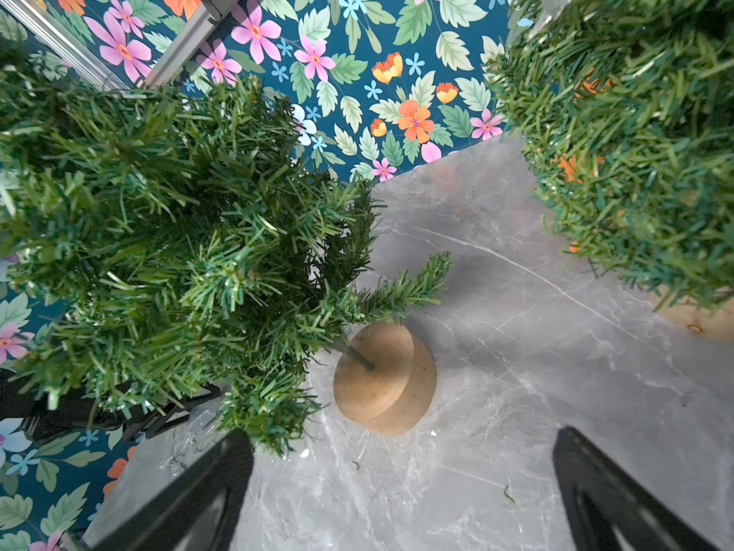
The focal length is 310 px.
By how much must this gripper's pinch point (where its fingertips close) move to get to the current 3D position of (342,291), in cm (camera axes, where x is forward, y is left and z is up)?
(12.2, 2.5, 3.9)

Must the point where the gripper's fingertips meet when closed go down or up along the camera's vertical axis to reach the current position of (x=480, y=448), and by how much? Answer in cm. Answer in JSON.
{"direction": "down", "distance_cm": 9.7}

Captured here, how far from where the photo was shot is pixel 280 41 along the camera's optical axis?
566 mm

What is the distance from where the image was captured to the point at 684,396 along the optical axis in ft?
0.668

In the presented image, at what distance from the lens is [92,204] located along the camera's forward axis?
0.530 ft

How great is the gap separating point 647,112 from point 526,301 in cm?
22.2

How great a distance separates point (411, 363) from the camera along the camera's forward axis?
1.031 ft

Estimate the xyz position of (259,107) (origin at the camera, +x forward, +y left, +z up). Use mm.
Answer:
(195, 65, 97)

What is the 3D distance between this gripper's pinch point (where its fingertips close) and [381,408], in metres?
0.224

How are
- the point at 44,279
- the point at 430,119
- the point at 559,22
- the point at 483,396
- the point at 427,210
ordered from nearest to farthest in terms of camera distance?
the point at 559,22
the point at 44,279
the point at 483,396
the point at 427,210
the point at 430,119

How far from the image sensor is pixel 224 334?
0.616 ft

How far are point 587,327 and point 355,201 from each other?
0.779ft

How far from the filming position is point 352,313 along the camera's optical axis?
0.211m

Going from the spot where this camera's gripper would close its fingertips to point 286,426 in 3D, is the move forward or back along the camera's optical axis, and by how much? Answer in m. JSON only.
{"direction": "forward", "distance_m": 0.078}

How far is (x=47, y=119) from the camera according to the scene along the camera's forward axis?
0.533 ft

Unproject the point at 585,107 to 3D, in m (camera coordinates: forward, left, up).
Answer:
(0.147, -0.112, 0.080)

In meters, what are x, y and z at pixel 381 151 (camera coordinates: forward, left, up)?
(0.672, -0.036, 0.254)

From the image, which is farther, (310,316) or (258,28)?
(258,28)

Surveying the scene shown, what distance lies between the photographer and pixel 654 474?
194mm

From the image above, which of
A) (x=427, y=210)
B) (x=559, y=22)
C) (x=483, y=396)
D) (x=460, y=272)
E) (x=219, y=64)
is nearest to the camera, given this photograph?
(x=559, y=22)

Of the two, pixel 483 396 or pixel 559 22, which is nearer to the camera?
pixel 559 22

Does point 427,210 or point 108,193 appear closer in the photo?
point 108,193

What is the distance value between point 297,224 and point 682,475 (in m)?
0.296

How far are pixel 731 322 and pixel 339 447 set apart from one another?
367 mm

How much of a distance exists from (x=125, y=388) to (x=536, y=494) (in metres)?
0.291

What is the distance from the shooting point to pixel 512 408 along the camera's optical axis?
274 mm

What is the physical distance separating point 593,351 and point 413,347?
165mm
